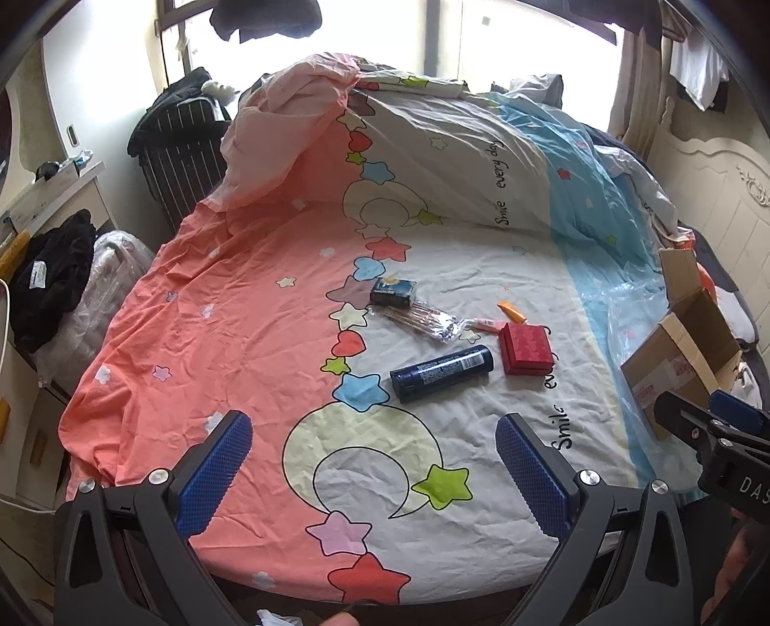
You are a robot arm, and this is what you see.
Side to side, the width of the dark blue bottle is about 1.5 in.
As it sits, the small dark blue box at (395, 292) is 1.2 in tall.
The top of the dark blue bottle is 1.3 in above the bed.
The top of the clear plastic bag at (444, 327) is 0.7 in above the bed.
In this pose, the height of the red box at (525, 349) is 1.4 in.
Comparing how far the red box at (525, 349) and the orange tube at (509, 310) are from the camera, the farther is the orange tube.
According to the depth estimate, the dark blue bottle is 13.7 in from the camera.
